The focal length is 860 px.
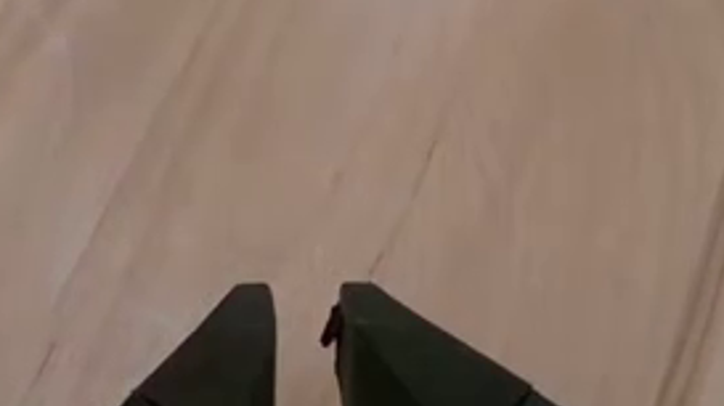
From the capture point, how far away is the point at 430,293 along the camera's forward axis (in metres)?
0.147

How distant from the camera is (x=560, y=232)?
0.503ft

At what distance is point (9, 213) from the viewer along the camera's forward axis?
0.470 feet

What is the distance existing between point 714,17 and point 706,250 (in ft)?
0.151

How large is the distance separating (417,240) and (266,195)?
2.7 cm

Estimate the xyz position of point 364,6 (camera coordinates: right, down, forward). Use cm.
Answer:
(0.0, -3.7, 16.4)

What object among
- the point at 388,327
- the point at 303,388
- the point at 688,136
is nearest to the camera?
the point at 388,327

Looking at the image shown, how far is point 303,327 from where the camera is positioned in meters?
0.143

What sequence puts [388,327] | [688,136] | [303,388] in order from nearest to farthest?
1. [388,327]
2. [303,388]
3. [688,136]

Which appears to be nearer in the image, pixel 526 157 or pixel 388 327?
pixel 388 327

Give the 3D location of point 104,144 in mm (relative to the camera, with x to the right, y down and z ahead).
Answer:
(-46, -10, 149)

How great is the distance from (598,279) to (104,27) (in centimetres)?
9.9

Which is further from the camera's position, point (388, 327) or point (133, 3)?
point (133, 3)

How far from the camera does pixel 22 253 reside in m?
0.141

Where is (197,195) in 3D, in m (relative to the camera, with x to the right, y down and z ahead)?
(-0.029, -0.001, 0.148)

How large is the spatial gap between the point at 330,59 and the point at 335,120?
0.012 m

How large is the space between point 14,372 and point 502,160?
9.1 cm

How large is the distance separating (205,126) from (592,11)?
7.6cm

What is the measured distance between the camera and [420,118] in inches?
6.20

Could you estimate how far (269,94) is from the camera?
156mm

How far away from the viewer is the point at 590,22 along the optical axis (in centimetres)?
16.7

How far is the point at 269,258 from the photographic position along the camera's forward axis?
0.146 meters

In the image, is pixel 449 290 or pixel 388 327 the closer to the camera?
pixel 388 327
